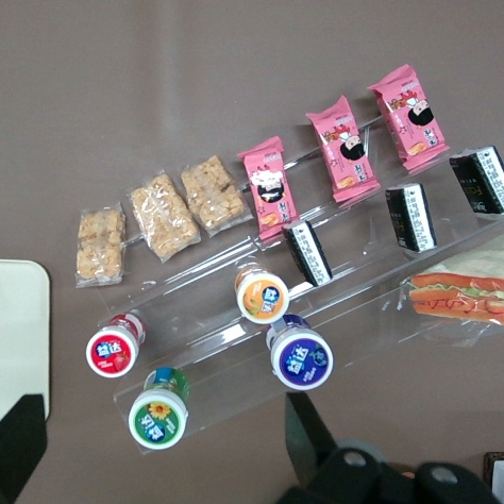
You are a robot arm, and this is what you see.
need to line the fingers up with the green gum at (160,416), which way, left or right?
left
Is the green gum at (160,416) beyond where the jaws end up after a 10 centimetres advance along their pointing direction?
Yes.
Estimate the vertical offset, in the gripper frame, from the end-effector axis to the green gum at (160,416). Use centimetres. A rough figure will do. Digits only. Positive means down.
+13
